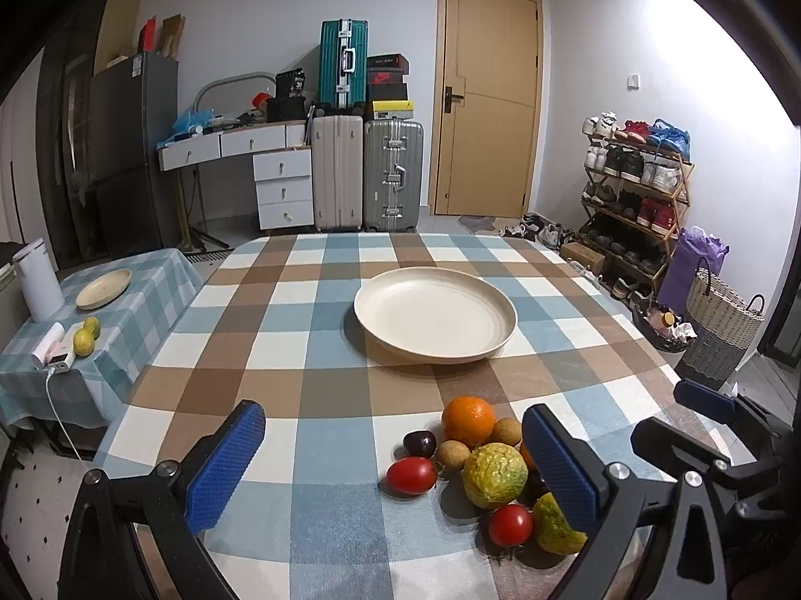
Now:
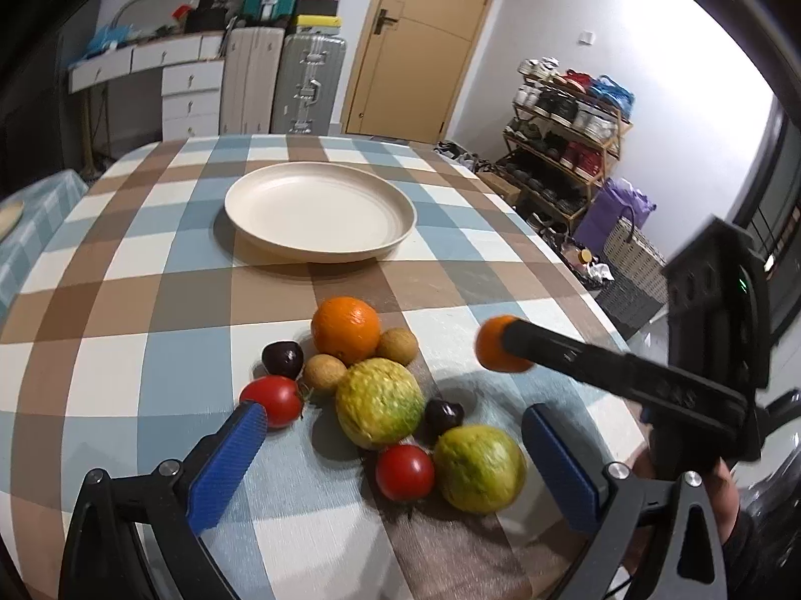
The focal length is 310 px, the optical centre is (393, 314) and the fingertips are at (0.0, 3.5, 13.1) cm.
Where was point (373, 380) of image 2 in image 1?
[493, 458]
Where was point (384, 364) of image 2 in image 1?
[501, 447]
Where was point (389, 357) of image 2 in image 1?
[503, 441]
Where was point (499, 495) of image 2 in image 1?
[579, 539]
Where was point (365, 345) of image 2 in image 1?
[484, 432]
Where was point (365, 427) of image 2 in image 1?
[487, 492]
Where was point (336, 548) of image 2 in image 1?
[452, 583]
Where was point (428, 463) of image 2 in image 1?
[528, 518]
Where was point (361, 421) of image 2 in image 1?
[484, 488]
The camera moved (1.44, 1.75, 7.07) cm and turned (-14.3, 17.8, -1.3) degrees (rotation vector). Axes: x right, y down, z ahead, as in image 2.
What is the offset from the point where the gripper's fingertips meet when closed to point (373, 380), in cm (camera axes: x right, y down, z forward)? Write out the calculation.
Same point in image 1: (493, 458)
Lens distortion: too large to triangulate
Estimated depth ~ 16.8 cm
Right of the camera = (x - centre x) * depth / focal length = (373 - 393) * 16.8 / 310 = -1.1 cm
Down from the camera = (y - centre y) * depth / focal length = (380 - 314) * 16.8 / 310 = 3.6 cm
From the fingertips = (right, down, depth) - fingertips = (-1.1, 3.6, 16.8) - (0.0, 3.5, 13.1) = (-1.1, 0.1, 3.7) cm
Between the fingers? no
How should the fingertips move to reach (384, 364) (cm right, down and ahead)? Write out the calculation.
Same point in image 1: (501, 447)
Lens distortion: too large to triangulate
Estimated depth ~ 17.9 cm
Right of the camera = (x - centre x) * depth / focal length = (384 - 393) * 17.9 / 310 = -0.5 cm
Down from the camera = (y - centre y) * depth / focal length = (364 - 314) * 17.9 / 310 = 2.9 cm
From the fingertips = (right, down, depth) - fingertips = (-0.5, 2.9, 17.9) - (0.0, 3.5, 13.1) = (-0.5, -0.6, 4.8) cm
Between the fingers? no
